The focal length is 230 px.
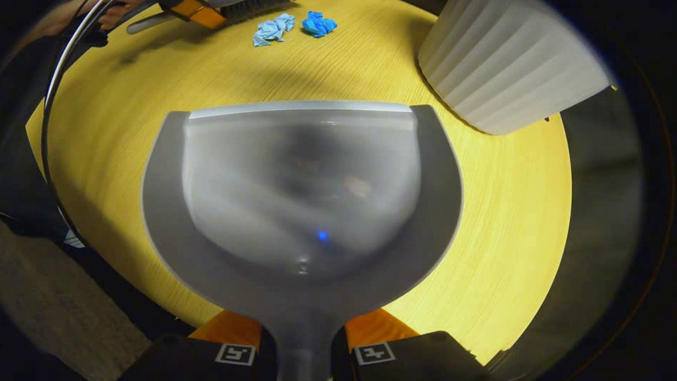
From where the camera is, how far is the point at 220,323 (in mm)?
84

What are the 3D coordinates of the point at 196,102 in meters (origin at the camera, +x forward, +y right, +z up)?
(0.191, -0.148, 0.109)

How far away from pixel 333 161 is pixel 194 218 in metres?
0.12

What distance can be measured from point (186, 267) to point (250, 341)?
0.205 ft

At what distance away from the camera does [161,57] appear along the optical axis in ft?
0.63

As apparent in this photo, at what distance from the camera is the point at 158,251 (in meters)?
0.09

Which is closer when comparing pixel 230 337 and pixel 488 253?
pixel 230 337

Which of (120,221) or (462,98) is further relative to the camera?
(462,98)

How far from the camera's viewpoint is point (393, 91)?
0.24 metres

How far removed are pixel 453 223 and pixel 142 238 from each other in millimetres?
258

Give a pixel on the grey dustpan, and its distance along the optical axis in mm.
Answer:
(301, 213), 159 mm

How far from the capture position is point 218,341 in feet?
0.22

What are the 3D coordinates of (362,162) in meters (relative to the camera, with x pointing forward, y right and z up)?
(0.171, 0.019, 0.024)

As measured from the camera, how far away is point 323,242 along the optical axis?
0.508 feet

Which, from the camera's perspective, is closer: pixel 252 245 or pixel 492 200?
pixel 252 245

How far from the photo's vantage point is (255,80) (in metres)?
0.21

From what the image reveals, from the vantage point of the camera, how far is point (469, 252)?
8.33 inches

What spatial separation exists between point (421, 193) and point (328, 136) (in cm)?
8.6
